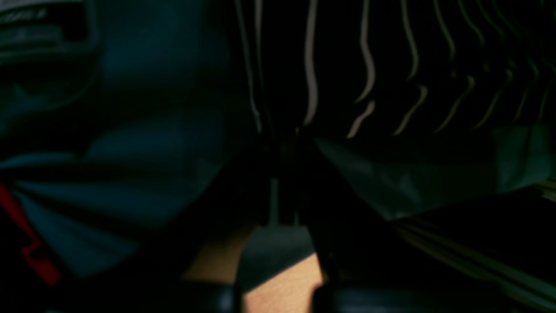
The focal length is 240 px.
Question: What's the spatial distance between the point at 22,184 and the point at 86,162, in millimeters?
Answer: 22mm.

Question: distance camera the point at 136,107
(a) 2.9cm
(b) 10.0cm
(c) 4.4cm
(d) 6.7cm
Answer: b

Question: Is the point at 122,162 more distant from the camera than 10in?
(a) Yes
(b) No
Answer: b

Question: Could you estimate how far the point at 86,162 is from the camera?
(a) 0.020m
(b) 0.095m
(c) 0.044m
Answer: b

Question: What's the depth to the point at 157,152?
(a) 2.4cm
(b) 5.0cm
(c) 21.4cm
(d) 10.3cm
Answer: d

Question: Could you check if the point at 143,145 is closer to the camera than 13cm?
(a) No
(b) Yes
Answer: b

